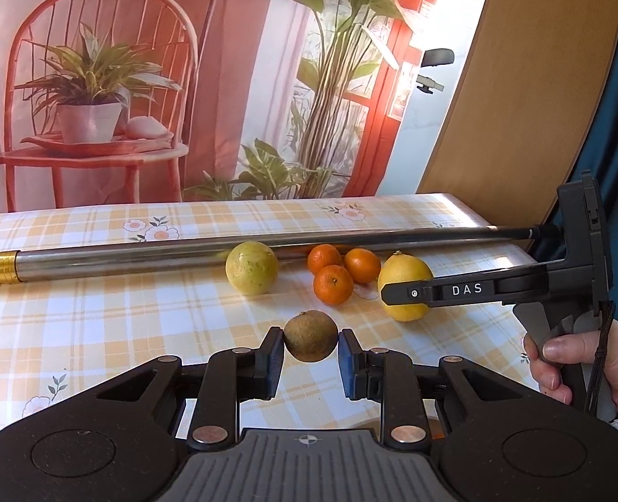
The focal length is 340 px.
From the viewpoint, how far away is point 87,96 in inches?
19.34

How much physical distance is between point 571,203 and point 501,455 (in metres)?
0.18

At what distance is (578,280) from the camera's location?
15.6 centimetres

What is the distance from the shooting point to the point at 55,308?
0.738 feet

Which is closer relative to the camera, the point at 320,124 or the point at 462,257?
the point at 462,257

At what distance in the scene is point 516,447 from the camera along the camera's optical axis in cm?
4.8

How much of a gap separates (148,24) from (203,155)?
31.2cm

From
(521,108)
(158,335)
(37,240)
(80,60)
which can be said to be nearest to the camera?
(158,335)

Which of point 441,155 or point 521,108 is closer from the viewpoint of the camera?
point 521,108

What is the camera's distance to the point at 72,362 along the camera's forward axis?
0.640 feet

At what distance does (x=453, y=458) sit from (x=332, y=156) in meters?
0.77

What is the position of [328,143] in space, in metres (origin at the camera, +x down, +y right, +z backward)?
(-0.249, 0.046, -0.752)

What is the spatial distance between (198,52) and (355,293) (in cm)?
52.9

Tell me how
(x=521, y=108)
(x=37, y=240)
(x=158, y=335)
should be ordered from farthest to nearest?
(x=521, y=108)
(x=37, y=240)
(x=158, y=335)

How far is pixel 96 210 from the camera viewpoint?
360 mm

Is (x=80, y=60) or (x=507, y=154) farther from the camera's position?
(x=507, y=154)

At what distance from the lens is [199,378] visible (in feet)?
0.29

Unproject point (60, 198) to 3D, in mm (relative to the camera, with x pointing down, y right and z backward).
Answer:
(-118, -546, -588)

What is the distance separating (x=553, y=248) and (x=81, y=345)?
879mm

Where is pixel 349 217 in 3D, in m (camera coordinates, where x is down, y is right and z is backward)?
(-0.048, 0.059, -0.479)

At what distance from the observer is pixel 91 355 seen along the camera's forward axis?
0.21 m

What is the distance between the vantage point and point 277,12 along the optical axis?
52.9 centimetres

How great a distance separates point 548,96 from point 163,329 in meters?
0.77
